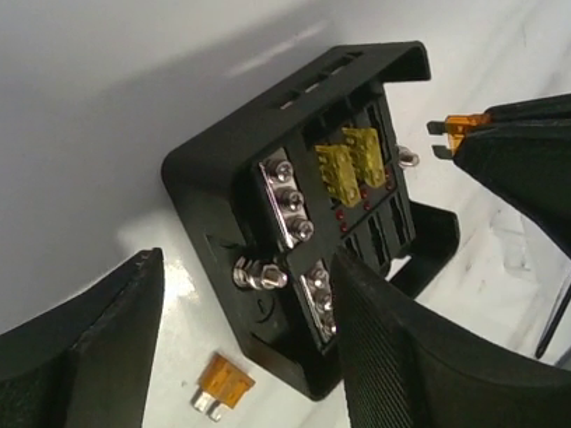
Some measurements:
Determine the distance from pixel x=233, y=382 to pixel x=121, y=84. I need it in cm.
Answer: 10.6
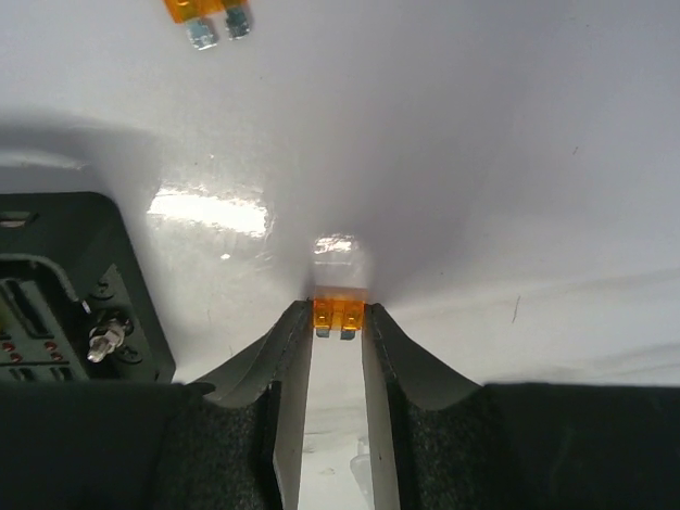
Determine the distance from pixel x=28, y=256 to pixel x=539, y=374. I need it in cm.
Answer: 18.3
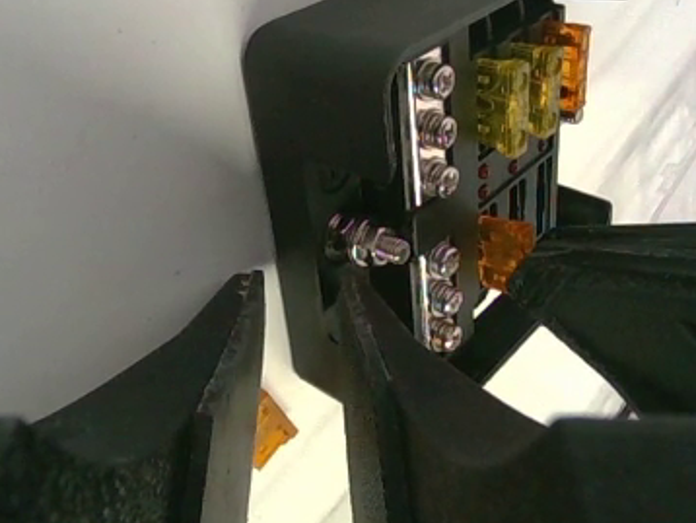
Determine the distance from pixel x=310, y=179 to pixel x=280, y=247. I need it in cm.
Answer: 2.1
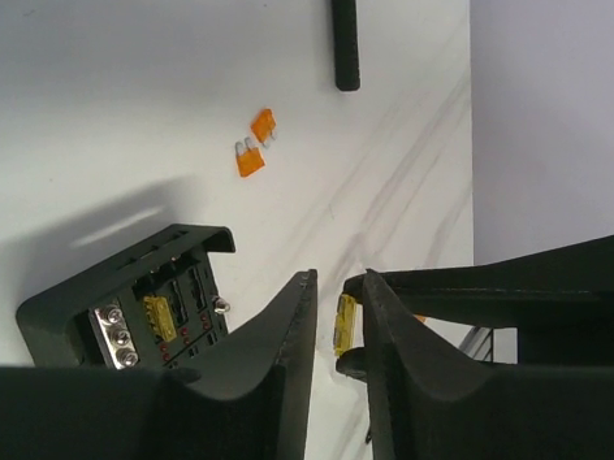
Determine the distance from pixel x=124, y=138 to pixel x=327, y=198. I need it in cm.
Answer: 17.3
